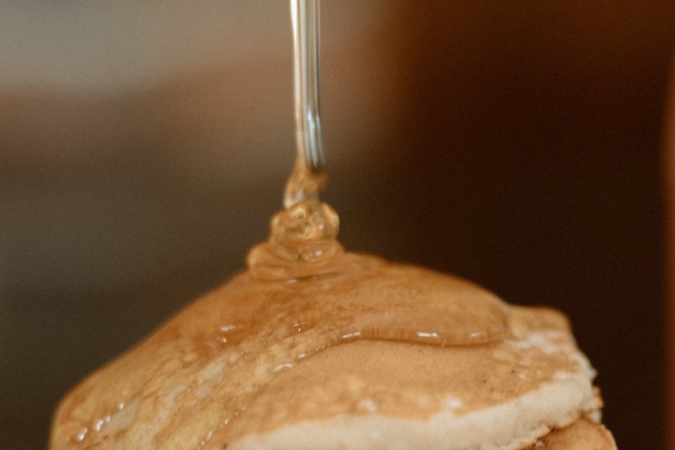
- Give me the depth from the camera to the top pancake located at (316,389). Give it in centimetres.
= 43.1
